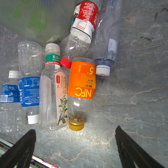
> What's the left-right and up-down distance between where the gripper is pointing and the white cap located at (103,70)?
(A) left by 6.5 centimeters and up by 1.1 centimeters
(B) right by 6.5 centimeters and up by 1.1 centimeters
(B) right by 6.5 centimeters and up by 1.1 centimeters
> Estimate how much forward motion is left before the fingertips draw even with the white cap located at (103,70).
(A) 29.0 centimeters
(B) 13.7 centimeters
(B) 13.7 centimeters
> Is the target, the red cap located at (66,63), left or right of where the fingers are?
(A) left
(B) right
(A) left
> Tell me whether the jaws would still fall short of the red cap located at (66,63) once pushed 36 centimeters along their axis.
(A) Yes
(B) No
(B) No
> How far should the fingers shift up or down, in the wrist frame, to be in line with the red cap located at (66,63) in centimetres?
Up by 1.5 centimeters.
